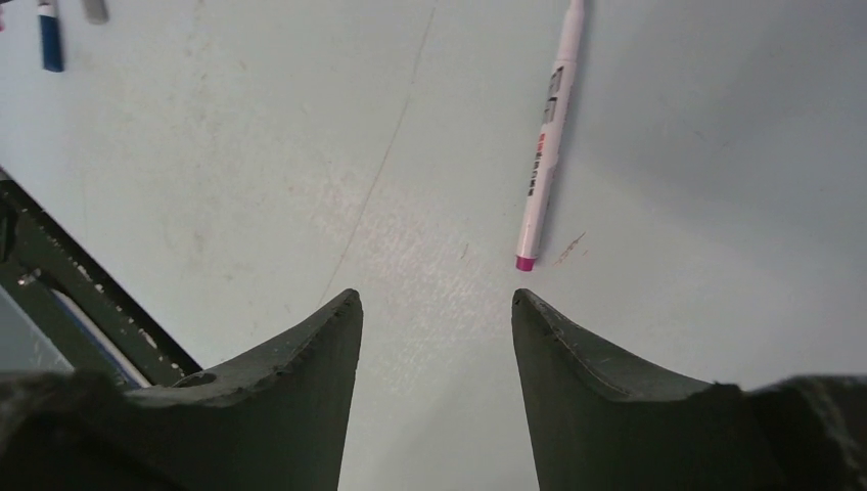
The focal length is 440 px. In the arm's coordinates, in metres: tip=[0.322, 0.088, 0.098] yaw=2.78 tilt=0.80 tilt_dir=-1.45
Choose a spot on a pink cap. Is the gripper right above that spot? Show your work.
Pink cap: at (525, 261)
Where the gripper would land: (513, 248)
Error right in the image ≈ 0.009 m
Error up in the image ≈ -0.005 m
Image right, in the arm's axes = (cos(yaw), sin(yaw)) = (cos(2.78), sin(2.78)) = (-0.935, 0.354)
Image up, in the arm's axes = (-sin(yaw), cos(yaw)) = (-0.354, -0.935)
Move = error right × image right + error up × image up = 0.009 × (-0.935, 0.354) + (-0.005) × (-0.354, -0.935) = (-0.007, 0.008) m
Goal = tip + move = (0.322, 0.088) + (-0.007, 0.008) = (0.315, 0.096) m
Length of the move = √((-0.007)² + 0.008²) = 0.011 m
Lined up (within 0.02 m)? 0.011 < 0.02, so yes
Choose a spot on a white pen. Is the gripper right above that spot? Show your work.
White pen: at (567, 53)
Where the gripper would land: (513, 248)
Error right in the image ≈ 0.026 m
Error up in the image ≈ 0.092 m
Image right, in the arm's axes = (cos(yaw), sin(yaw)) = (cos(2.78), sin(2.78)) = (-0.935, 0.354)
Image up, in the arm's axes = (-sin(yaw), cos(yaw)) = (-0.354, -0.935)
Move = error right × image right + error up × image up = 0.026 × (-0.935, 0.354) + 0.092 × (-0.354, -0.935) = (-0.057, -0.077) m
Goal = tip + move = (0.322, 0.088) + (-0.057, -0.077) = (0.265, 0.011) m
Length of the move = √((-0.057)² + (-0.077)²) = 0.096 m
Lined up (within 0.02 m)? 0.096 ≥ 0.02, so no
